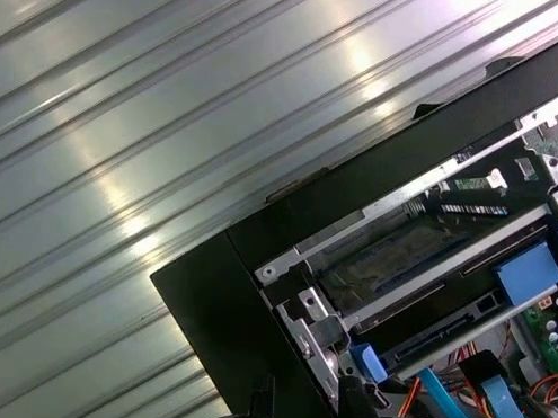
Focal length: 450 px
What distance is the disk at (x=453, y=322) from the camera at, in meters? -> 0.201 m
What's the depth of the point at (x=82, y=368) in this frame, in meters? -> 0.349 m
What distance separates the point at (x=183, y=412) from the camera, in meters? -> 0.353 m
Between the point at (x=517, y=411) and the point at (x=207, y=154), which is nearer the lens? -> The point at (x=517, y=411)
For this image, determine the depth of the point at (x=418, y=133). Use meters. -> 0.178 m
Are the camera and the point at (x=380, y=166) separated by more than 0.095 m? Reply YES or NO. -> YES
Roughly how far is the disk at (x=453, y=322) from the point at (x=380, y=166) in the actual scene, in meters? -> 0.083 m
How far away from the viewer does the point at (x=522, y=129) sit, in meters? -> 0.185 m
